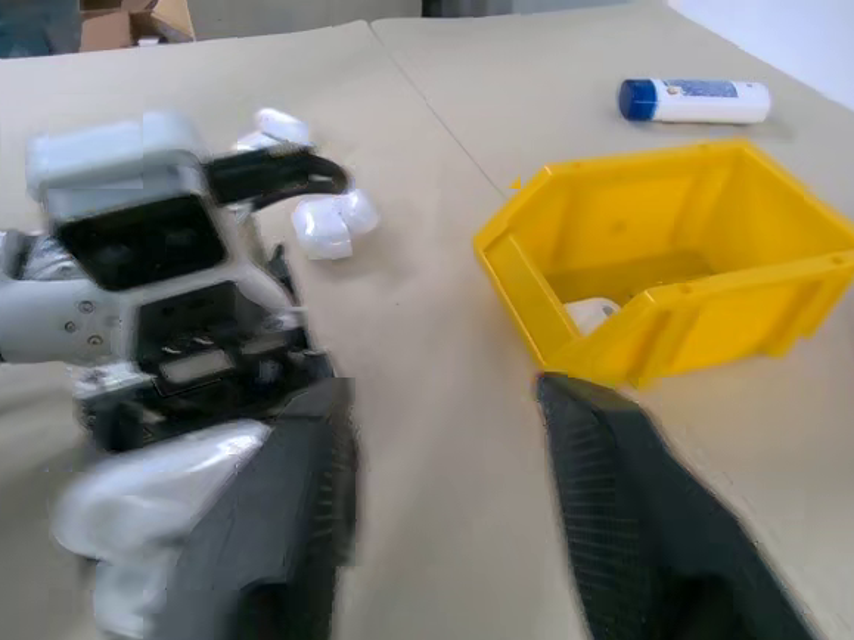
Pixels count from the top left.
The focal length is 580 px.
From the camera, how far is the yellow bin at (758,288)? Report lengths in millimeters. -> Roughly 263 millimeters.
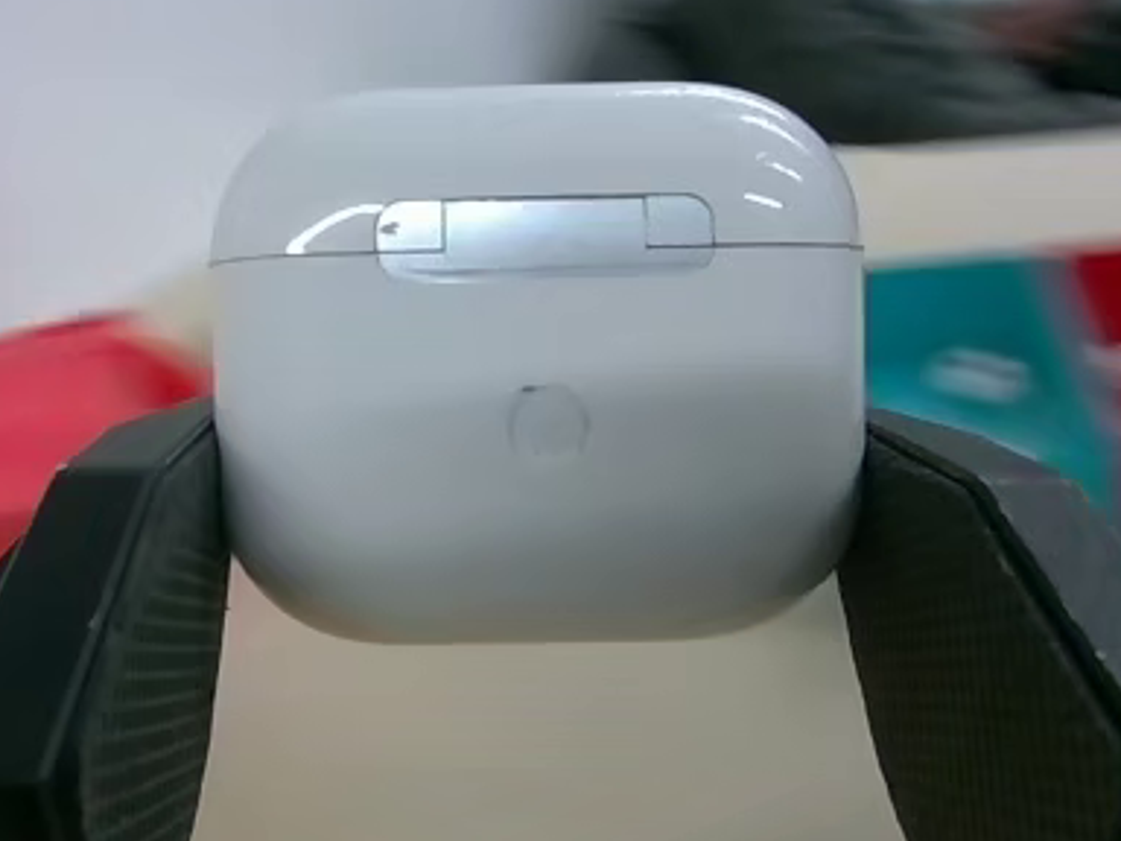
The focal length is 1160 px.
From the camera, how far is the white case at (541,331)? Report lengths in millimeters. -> Roughly 87 millimeters.
